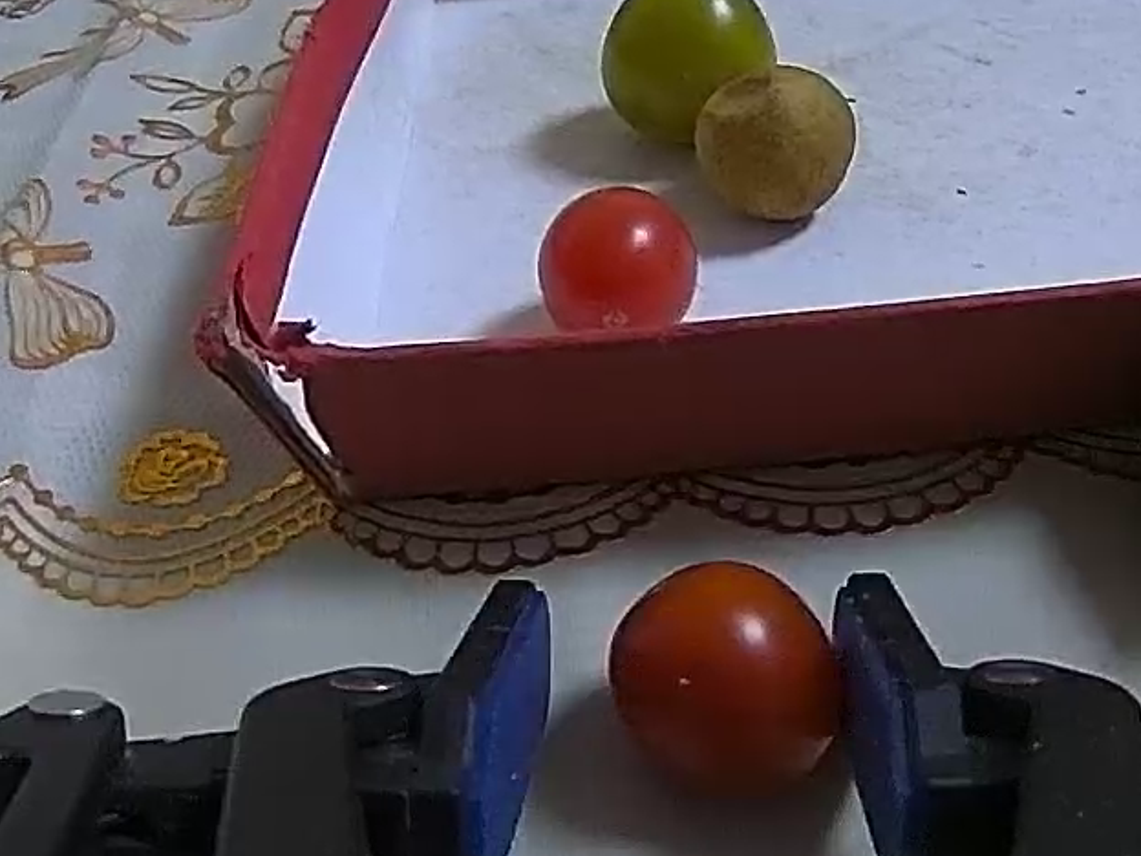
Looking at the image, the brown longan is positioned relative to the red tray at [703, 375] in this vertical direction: up.
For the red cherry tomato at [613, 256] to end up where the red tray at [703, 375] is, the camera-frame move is 1.3 centimetres right, 1.6 centimetres down and 2.7 centimetres back.
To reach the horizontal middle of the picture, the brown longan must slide left.
